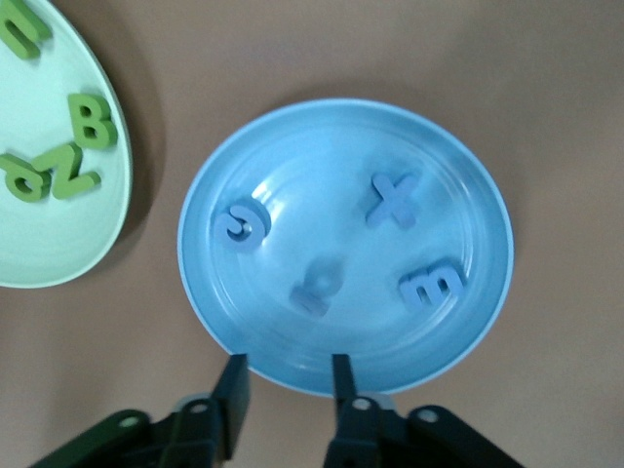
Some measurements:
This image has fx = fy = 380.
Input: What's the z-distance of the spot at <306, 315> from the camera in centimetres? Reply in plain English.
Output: I'd estimate 25 centimetres.
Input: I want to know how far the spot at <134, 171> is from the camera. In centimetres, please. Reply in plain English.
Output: It's about 24 centimetres away.
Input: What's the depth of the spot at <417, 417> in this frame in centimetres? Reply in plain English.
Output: I'd say 11 centimetres.
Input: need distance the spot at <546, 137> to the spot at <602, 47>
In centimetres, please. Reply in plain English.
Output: Estimated: 5 centimetres.
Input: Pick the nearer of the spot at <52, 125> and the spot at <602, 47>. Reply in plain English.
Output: The spot at <602, 47> is nearer the lens.
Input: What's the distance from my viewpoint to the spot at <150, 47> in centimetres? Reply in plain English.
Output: Approximately 21 centimetres.
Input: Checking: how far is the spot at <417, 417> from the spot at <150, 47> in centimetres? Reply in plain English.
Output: 23 centimetres
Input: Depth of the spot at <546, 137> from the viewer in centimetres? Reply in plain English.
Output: Estimated at 21 centimetres.
